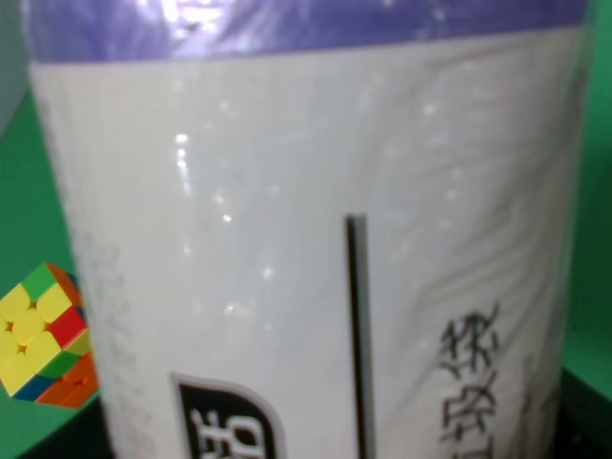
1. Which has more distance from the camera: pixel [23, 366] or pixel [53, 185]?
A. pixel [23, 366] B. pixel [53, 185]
B. pixel [53, 185]
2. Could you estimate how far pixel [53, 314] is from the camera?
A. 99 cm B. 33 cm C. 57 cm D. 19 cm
B. 33 cm
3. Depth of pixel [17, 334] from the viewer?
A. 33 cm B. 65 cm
A. 33 cm
